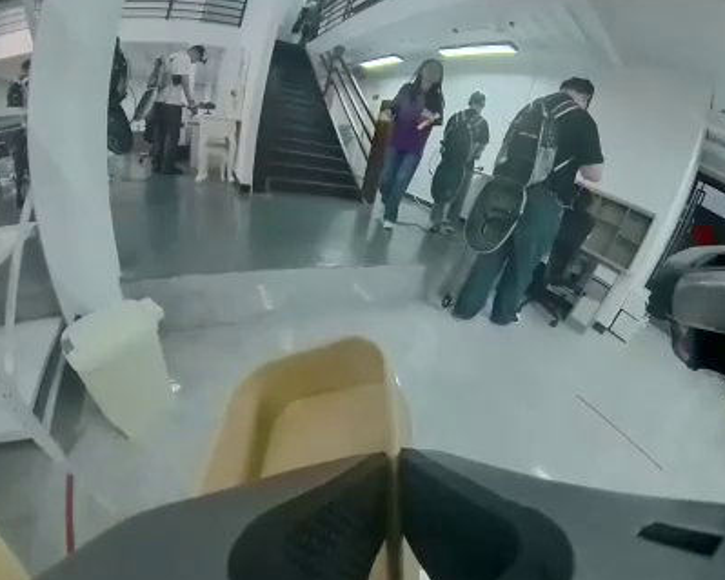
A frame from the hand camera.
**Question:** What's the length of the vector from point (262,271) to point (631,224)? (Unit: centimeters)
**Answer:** Close to 309 cm.

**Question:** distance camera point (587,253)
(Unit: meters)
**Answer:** 2.01 m or so.

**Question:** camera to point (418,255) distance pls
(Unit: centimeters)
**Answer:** Roughly 208 cm.

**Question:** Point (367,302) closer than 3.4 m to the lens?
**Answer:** Yep.

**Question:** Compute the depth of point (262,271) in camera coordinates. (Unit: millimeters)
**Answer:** About 1384 mm from the camera.

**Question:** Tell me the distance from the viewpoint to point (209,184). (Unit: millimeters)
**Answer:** I'd estimate 2908 mm.

